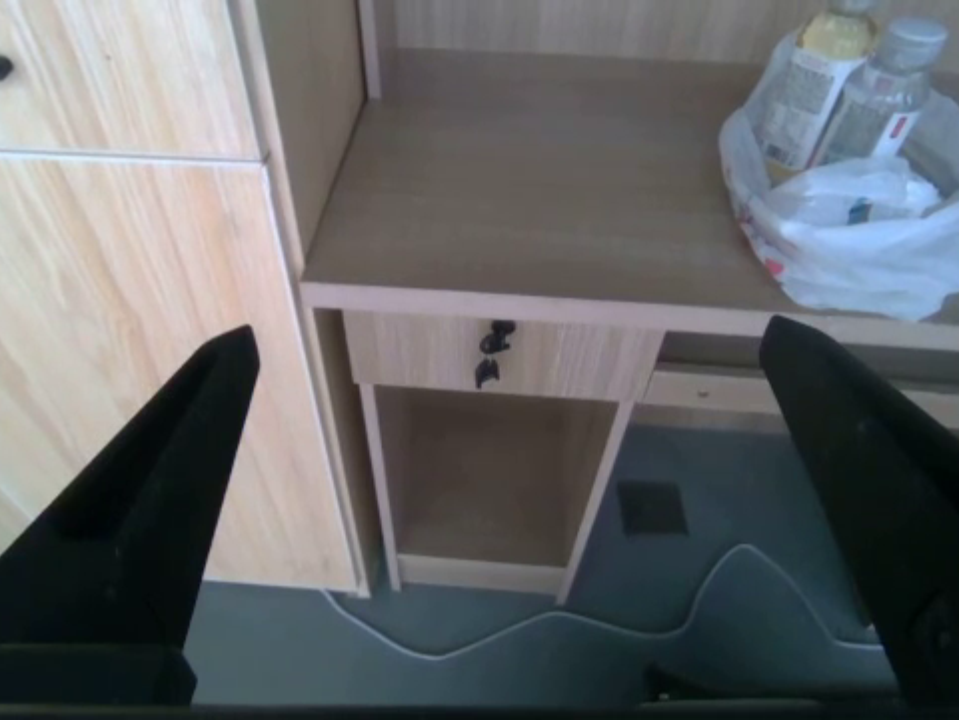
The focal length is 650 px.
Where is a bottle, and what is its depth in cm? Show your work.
Location: (888, 89)
Endpoints: (849, 79), (918, 113)
Apparent size = √((918 - 849)² + (113 - 79)²) = 77 px
Real size ≈ 5.6 cm
Distance from the camera = focal length × real size / apparent size = 650 × 5.6 / 77 = 47.3 cm
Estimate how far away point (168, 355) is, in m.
0.63
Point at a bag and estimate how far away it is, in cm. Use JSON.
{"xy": [866, 249], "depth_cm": 50.6}
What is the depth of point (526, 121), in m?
0.72
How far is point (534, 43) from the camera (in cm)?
81.3
